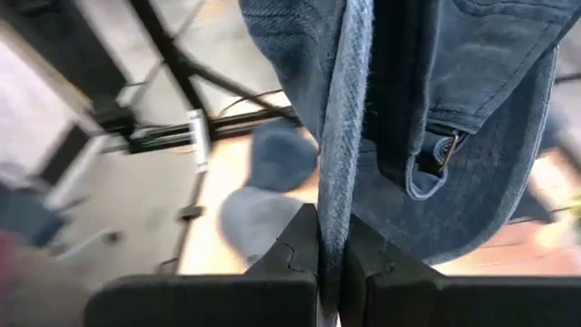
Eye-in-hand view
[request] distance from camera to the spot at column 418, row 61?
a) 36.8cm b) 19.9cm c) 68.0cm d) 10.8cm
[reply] d
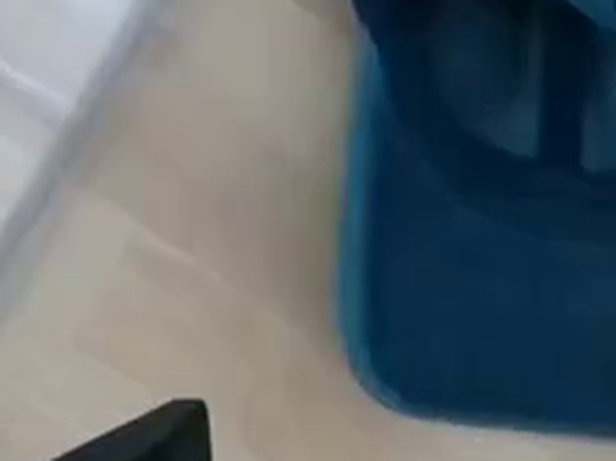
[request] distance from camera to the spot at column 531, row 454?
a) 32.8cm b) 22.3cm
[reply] a
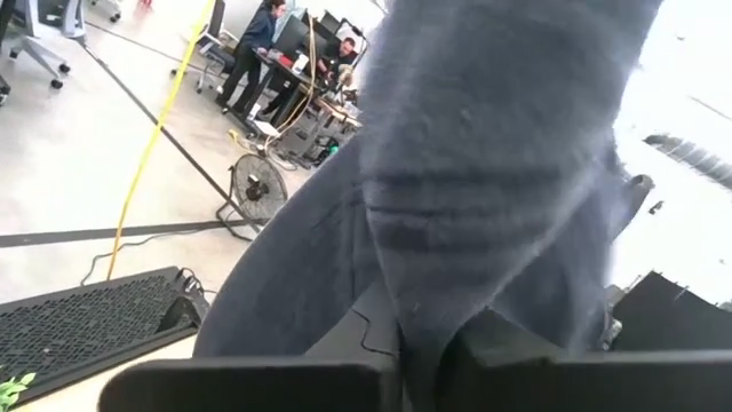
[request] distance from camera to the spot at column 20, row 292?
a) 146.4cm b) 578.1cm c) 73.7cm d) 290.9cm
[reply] a
